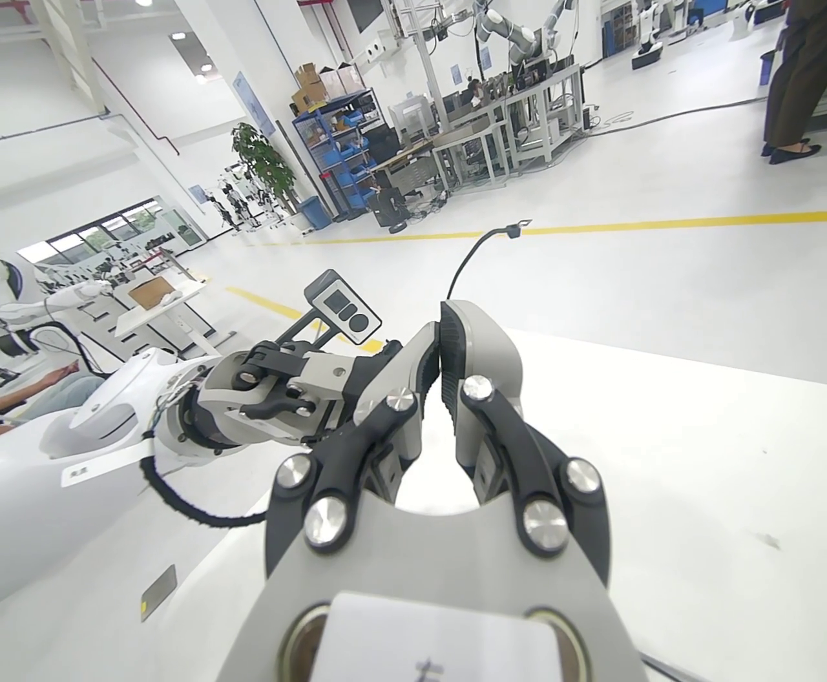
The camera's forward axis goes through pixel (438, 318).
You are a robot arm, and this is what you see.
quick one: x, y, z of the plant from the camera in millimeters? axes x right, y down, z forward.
-2889, -2675, 4438
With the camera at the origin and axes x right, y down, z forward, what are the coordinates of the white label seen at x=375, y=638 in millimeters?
-9, 47, 43
